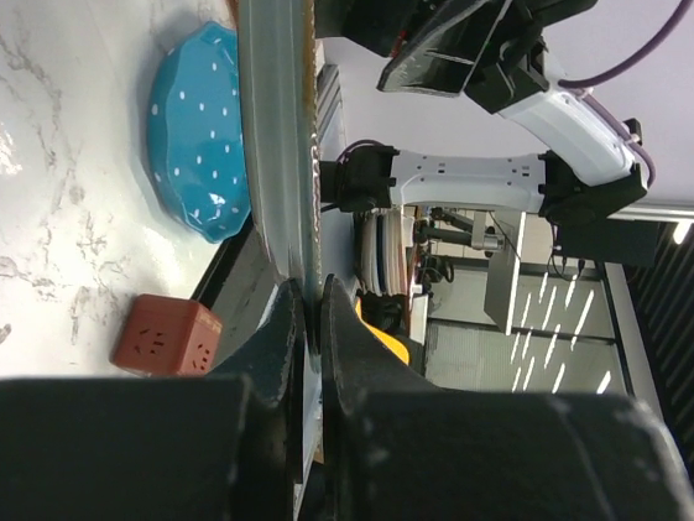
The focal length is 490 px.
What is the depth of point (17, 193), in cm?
26.9
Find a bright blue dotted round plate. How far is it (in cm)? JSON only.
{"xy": [196, 149], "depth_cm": 43.2}
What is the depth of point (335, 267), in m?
1.03
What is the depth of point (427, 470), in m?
0.03
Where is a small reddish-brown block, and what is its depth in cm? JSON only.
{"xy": [171, 334], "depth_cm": 35.5}
